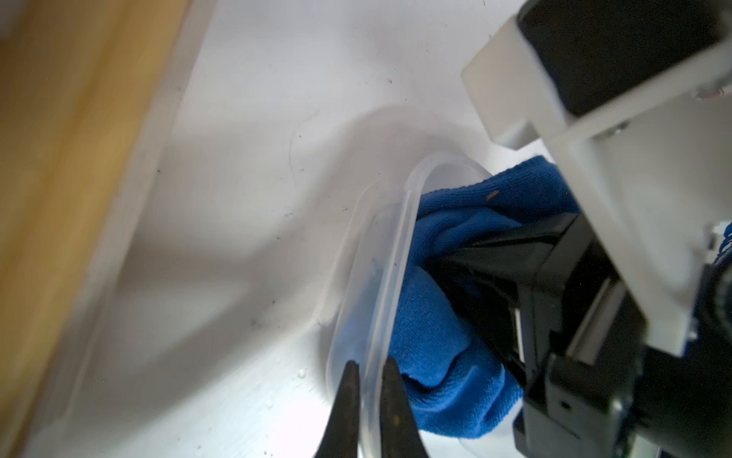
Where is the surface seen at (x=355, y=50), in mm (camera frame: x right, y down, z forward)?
(-6, -109, 173)

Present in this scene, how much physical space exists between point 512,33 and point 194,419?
0.17 meters

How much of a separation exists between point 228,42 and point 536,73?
143mm

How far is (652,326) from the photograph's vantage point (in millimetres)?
68

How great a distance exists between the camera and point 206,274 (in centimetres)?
11.7

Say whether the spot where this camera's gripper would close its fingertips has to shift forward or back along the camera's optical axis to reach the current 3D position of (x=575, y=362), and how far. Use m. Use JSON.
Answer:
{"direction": "back", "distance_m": 0.026}

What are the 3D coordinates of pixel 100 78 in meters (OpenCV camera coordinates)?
(-0.107, -0.055, 0.104)

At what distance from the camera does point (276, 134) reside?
13.9 centimetres

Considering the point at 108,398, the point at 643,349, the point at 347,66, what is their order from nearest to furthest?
the point at 643,349 → the point at 108,398 → the point at 347,66

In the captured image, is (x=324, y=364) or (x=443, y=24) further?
(x=443, y=24)

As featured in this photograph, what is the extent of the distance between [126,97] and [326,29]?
116mm

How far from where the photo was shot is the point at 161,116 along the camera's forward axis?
11.4cm

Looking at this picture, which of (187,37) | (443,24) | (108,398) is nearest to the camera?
(108,398)

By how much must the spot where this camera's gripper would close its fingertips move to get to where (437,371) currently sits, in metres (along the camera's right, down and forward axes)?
(0.033, 0.012, 0.022)

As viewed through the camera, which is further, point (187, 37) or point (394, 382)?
point (187, 37)

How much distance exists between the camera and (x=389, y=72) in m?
0.18

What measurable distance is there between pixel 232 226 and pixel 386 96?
0.426ft

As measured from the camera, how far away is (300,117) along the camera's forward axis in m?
0.15

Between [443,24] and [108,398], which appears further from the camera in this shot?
[443,24]

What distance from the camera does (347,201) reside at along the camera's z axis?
155 millimetres

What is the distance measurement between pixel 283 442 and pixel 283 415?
1.1 cm

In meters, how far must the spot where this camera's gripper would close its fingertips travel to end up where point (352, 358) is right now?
0.04

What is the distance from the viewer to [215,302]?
11.7 centimetres

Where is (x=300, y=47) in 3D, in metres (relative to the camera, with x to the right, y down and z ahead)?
(-0.038, -0.099, 0.153)

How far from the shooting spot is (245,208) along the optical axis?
0.417 ft

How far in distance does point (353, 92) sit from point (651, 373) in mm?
176

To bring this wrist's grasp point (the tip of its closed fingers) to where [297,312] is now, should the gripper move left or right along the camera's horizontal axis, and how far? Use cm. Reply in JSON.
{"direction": "left", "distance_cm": 3.5}
